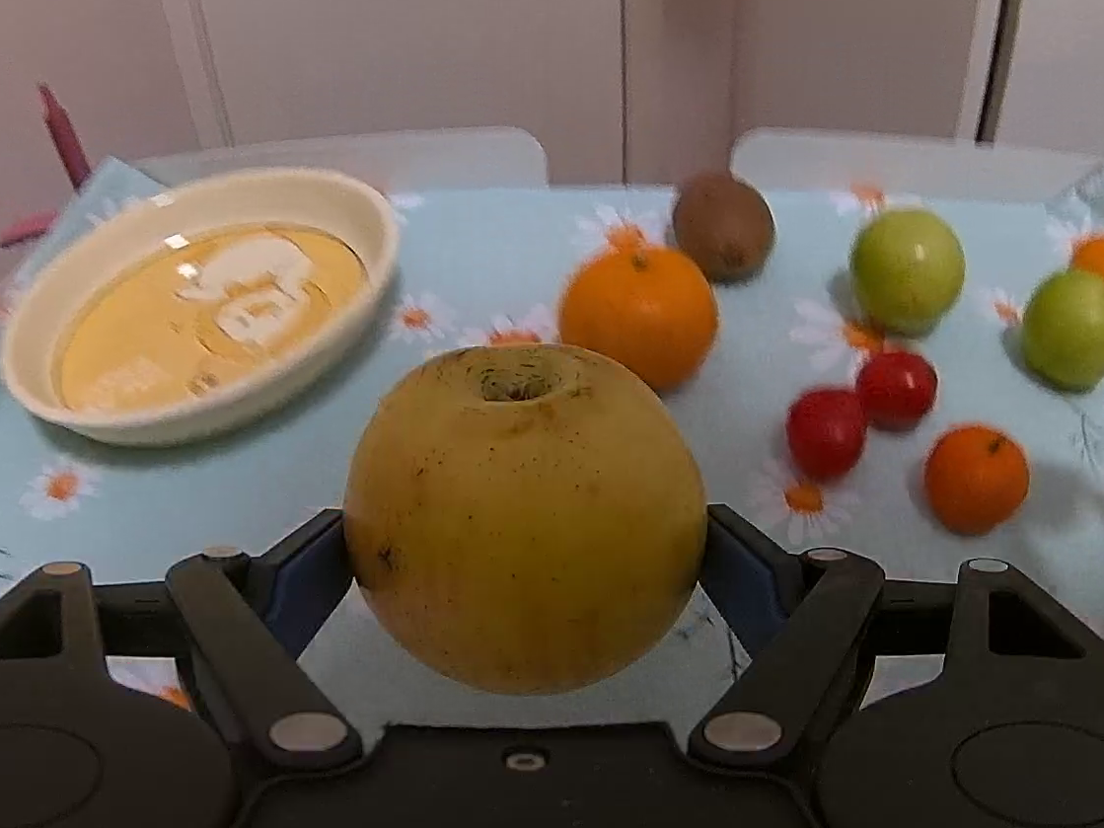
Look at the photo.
the large round yellow pear-like fruit near [527, 495] breadth: 2.6 inches
camera depth of the large round yellow pear-like fruit near [527, 495]: 4.5 inches
